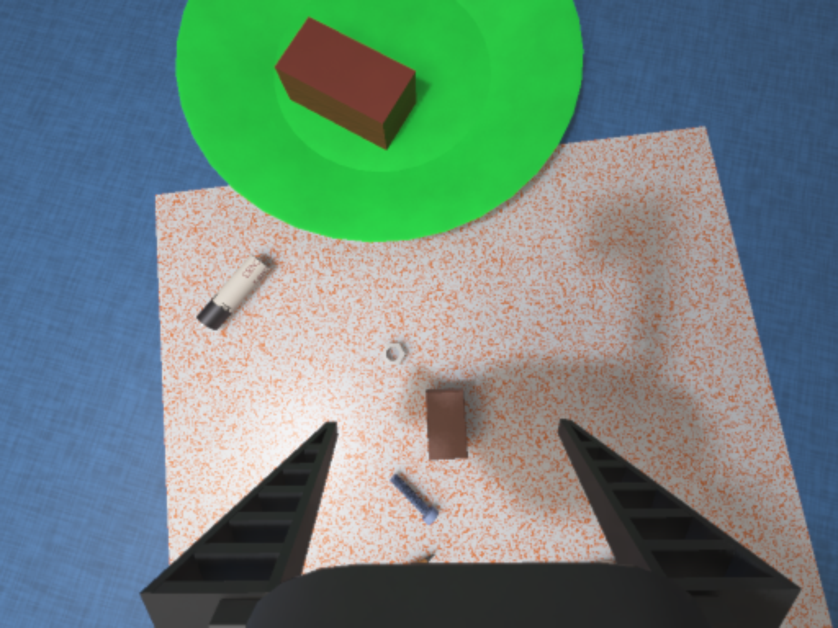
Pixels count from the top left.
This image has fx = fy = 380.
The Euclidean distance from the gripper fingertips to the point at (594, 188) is 194 millimetres.
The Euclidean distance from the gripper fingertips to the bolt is 96 millimetres.
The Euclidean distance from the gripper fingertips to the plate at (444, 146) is 186 millimetres.
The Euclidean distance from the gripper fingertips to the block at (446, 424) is 64 millimetres.
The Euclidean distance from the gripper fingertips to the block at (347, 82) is 204 millimetres.
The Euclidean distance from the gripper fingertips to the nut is 91 millimetres.
